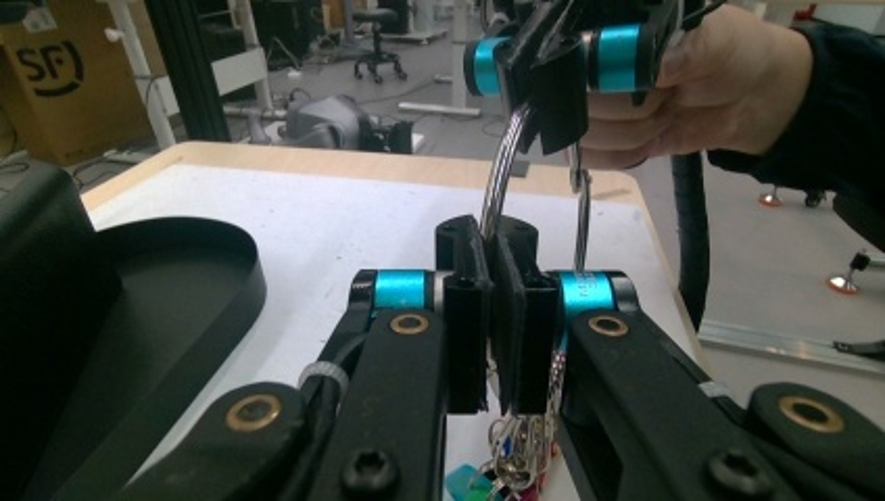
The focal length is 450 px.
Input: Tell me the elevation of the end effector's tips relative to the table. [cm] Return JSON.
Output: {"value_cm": 13}
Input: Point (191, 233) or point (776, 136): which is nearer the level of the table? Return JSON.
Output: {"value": "point (191, 233)"}
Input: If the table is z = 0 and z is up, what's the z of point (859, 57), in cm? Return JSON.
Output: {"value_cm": 16}
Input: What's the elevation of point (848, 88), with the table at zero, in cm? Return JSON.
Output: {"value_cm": 15}
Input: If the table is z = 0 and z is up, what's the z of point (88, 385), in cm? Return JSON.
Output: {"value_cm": 0}
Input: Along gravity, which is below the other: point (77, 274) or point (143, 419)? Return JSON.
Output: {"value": "point (143, 419)"}
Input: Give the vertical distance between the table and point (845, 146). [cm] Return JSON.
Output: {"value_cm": 12}
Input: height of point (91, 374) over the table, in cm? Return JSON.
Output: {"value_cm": 0}
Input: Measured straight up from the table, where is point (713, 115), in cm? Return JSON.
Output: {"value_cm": 14}
